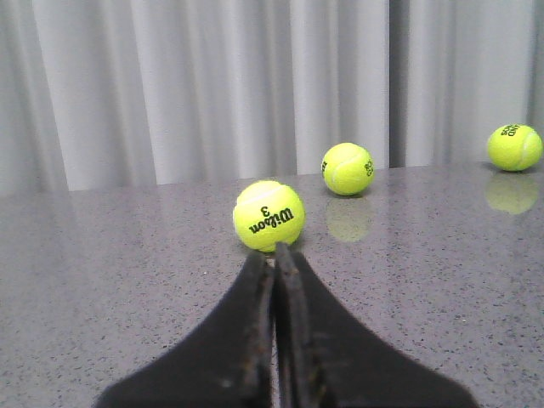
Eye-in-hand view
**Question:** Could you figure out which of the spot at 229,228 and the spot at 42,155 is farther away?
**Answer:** spot at 42,155

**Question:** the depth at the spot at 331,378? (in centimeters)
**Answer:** 6.1

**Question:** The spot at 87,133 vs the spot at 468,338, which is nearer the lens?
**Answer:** spot at 468,338

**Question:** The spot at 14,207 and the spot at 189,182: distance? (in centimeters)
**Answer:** 25.7

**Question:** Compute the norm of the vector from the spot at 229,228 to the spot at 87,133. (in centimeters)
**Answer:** 33.2

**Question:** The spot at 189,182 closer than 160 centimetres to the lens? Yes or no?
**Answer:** Yes.

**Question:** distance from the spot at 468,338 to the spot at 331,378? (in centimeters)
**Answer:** 24.0

